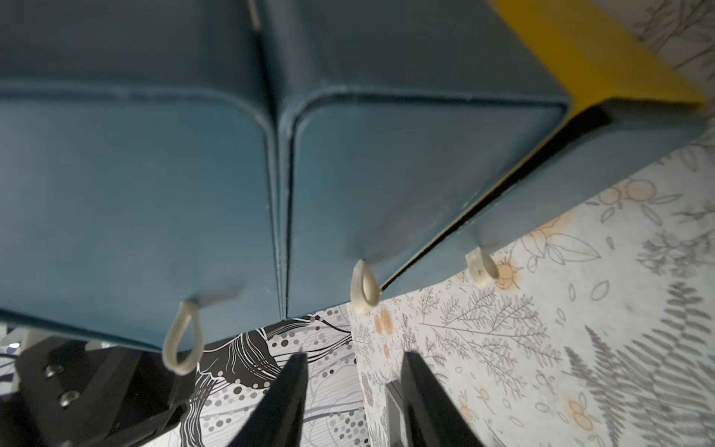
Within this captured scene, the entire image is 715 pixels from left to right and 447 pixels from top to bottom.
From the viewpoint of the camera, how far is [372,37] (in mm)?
49

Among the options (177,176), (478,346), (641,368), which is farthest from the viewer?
(478,346)

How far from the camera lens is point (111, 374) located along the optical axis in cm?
14.5

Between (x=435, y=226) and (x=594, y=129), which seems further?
(x=435, y=226)

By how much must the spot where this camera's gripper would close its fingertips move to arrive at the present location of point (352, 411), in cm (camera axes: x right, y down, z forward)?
(-0.4, 39.4, 53.8)

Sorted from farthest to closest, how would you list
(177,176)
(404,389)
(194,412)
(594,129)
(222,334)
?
(194,412) → (222,334) → (404,389) → (594,129) → (177,176)

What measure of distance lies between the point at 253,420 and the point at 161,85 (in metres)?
0.070

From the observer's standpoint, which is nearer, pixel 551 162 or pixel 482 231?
pixel 551 162

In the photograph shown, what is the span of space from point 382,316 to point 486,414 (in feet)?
0.638

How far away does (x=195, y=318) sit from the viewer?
3.90 inches

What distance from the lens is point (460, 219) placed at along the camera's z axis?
107mm

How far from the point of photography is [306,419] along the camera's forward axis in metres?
0.598

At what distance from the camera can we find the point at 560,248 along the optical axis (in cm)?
14.4

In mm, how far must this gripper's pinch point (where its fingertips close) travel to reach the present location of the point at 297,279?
43

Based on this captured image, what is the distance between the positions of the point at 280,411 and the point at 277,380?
0.042 ft

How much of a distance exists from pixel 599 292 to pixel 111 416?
0.280 metres

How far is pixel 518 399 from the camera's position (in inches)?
7.26

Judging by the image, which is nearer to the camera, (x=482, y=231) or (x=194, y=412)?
(x=482, y=231)

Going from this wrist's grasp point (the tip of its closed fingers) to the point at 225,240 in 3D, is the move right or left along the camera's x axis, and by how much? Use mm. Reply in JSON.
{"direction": "left", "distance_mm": 35}

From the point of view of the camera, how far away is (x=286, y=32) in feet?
0.147

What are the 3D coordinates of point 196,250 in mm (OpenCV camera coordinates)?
(-43, 7, 69)

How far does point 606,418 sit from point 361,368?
0.468 m

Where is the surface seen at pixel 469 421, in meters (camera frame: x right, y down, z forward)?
(0.111, 0.177, 0.238)

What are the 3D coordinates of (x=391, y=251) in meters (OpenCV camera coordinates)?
(0.018, 0.013, 0.120)

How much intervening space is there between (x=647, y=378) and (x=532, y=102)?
0.490ft

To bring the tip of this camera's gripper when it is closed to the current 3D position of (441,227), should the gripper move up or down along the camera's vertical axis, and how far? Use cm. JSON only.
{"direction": "up", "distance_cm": 4.9}

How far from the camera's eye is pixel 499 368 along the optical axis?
19.7 cm
